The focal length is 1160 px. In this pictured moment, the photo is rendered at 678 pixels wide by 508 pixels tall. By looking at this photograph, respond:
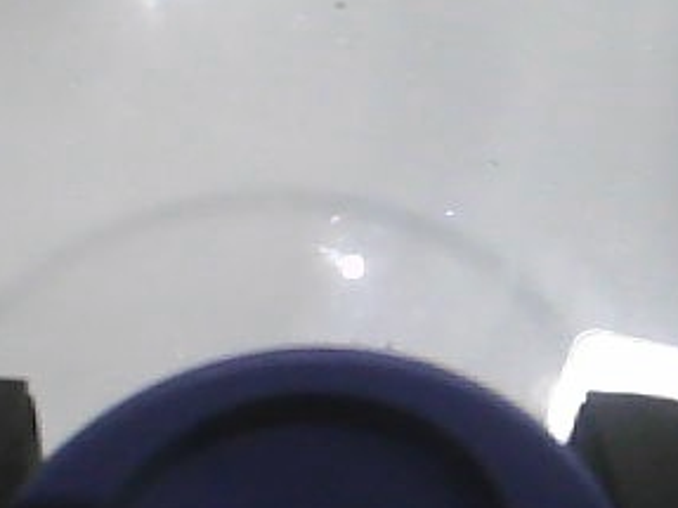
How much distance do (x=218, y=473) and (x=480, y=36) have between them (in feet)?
0.57

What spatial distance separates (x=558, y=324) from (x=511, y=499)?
174 mm

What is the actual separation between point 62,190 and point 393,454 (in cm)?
17.2

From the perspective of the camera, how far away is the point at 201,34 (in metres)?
0.25

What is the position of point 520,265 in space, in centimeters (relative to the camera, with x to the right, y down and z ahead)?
(4.1, 0.3, 26.2)

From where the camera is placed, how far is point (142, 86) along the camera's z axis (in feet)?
0.82

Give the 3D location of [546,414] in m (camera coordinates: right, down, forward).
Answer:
(0.047, 0.036, 0.268)

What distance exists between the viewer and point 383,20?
0.818ft

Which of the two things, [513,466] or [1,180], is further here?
[1,180]

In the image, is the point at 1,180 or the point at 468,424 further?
the point at 1,180

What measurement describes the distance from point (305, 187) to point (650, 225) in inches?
3.05

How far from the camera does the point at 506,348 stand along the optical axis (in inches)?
10.43

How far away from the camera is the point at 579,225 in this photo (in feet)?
0.85

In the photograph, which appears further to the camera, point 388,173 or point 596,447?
point 388,173

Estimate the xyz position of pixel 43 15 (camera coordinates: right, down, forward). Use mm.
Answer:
(-63, -51, 244)

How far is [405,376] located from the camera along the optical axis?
0.09 meters

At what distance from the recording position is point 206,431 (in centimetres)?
9.4

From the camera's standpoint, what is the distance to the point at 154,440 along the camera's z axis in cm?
9.2

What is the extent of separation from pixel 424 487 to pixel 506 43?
0.17 meters

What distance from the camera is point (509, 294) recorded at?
0.26m

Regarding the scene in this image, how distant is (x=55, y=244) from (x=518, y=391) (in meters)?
0.11
